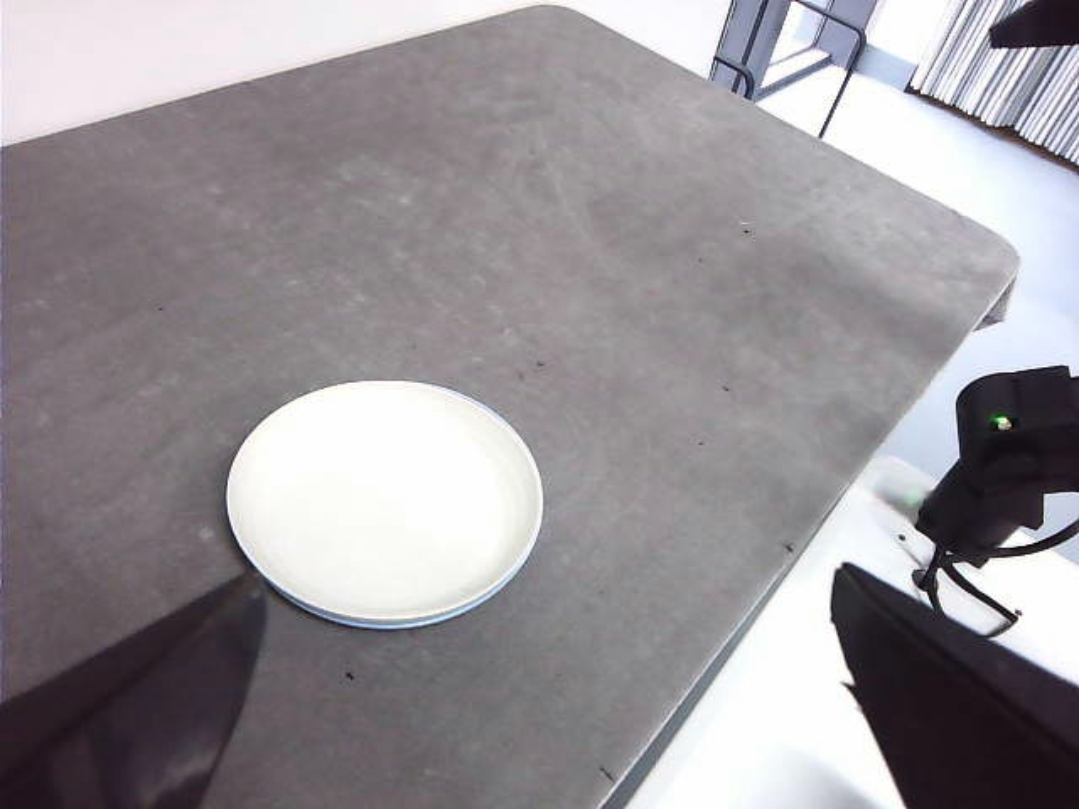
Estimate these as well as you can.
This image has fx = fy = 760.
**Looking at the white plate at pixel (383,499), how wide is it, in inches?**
8.3

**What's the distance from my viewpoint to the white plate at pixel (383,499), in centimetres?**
53.5

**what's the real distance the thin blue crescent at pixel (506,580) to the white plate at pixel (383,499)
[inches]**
4.1

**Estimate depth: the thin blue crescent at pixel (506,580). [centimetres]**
50.6

